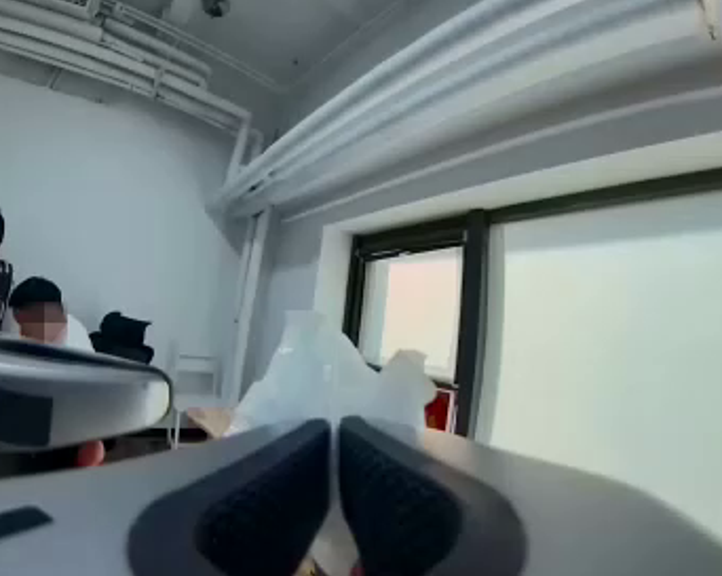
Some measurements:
1. Tell me: the surface at (163, 252) or the surface at (465, 283), which is nearer the camera?
It's the surface at (465, 283).
2. Can you see whether the surface at (330, 70) or the surface at (556, 290) is farther from the camera?
The surface at (330, 70).
3. How far into the scene is the surface at (96, 163), counting from the camera? (Unit: feet)
I'd say 6.2 ft.
4. i need the depth for the surface at (507, 393)
(Unit: feet)
Estimated at 4.4 ft.
5. Judging from the image, how far is the surface at (330, 70) from the surface at (556, 290)? (Unit: feet)
That's roughly 7.4 ft.
6. How far does the surface at (507, 393) sit from the surface at (465, 283)? (Unit: feet)
My estimate is 1.8 ft.
